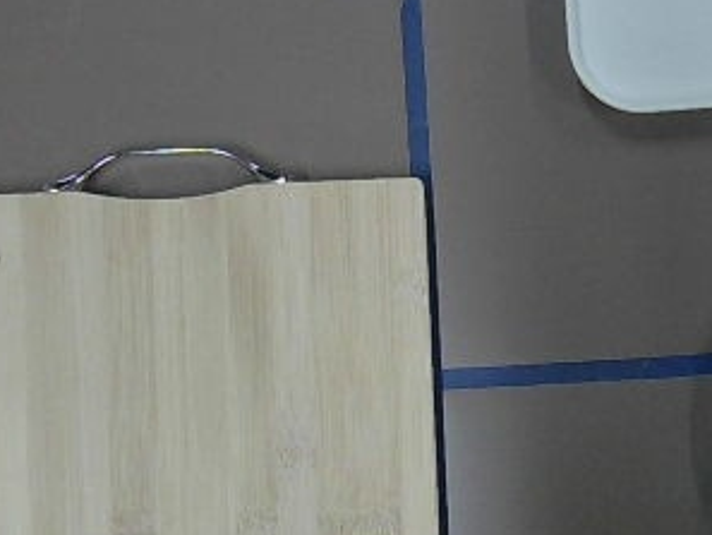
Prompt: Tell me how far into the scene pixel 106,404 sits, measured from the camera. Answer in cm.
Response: 53.3 centimetres

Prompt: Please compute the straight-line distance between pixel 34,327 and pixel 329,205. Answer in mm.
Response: 150 millimetres

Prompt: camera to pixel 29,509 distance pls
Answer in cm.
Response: 53.4 centimetres

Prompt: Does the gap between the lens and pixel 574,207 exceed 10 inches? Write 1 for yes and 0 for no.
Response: 1

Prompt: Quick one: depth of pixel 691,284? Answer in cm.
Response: 51.2 centimetres

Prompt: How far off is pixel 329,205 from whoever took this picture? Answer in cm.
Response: 52.7 centimetres

